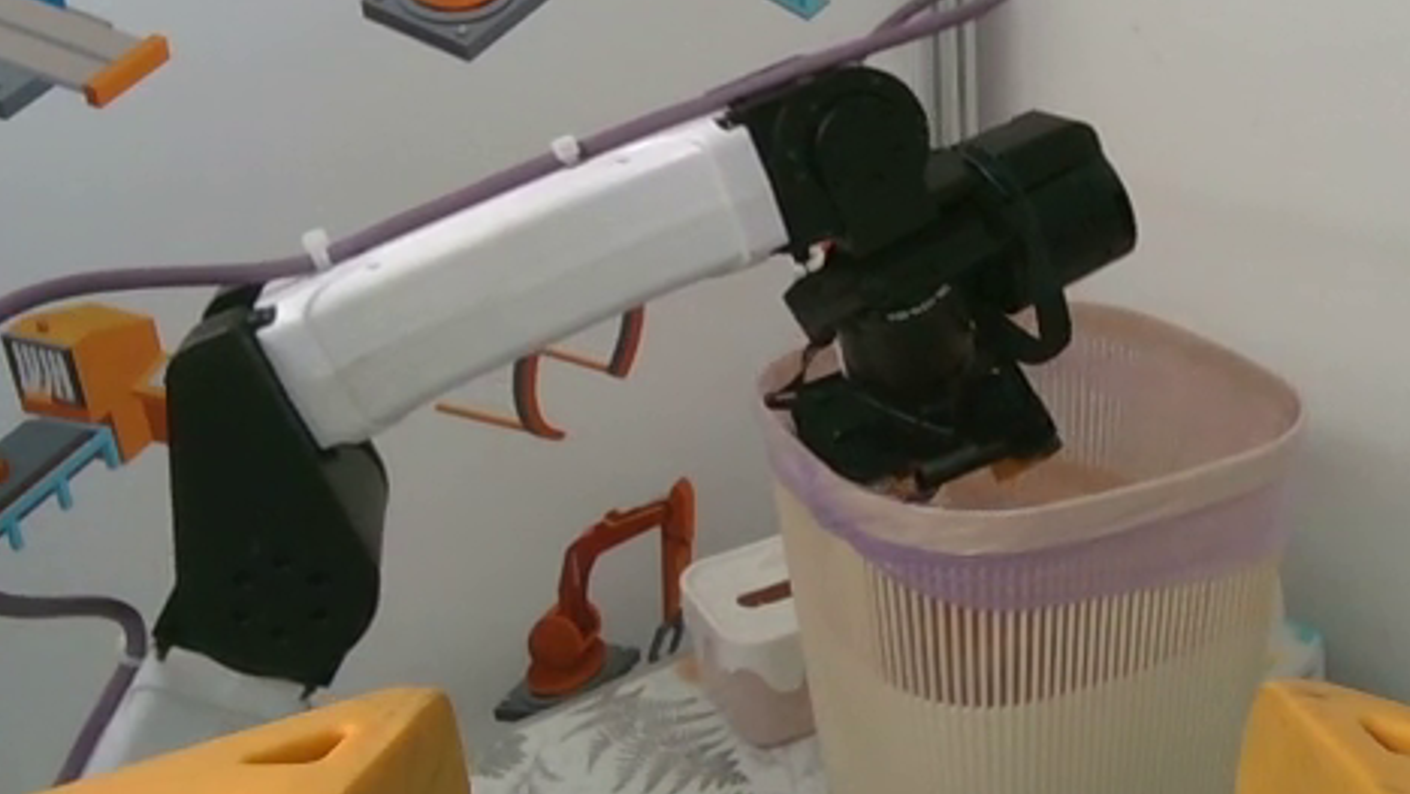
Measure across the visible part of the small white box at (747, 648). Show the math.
Actual size ≈ 13.9 cm
Edges: (728, 553), (766, 743)
Apparent size = √((766 - 728)² + (743 - 553)²) = 194 px
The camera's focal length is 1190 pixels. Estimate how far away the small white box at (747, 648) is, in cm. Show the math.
Depth = focal length × actual size / apparent size = 1190 × 13.9 / 194 = 85.3 cm
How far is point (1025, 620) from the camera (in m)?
0.511
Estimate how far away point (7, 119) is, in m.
0.658
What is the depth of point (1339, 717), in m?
0.083
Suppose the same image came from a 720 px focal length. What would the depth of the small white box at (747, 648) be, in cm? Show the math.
Depth = focal length × actual size / apparent size = 720 × 13.9 / 194 = 51.6 cm
